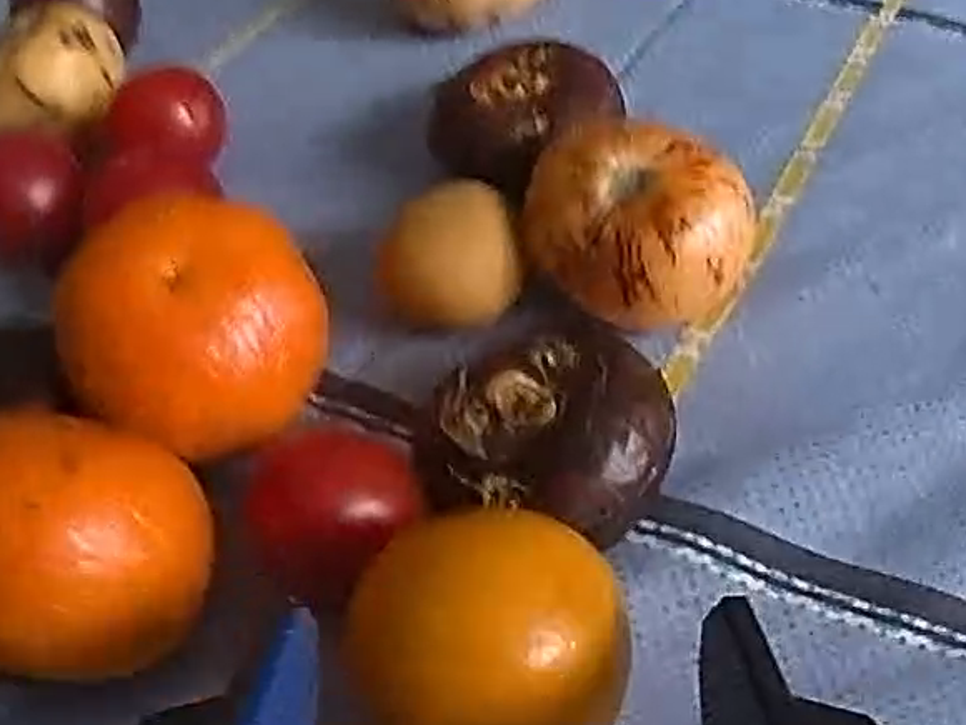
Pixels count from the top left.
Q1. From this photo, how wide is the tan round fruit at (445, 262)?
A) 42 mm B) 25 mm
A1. B

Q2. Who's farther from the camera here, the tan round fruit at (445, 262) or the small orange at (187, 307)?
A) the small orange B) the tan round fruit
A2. B

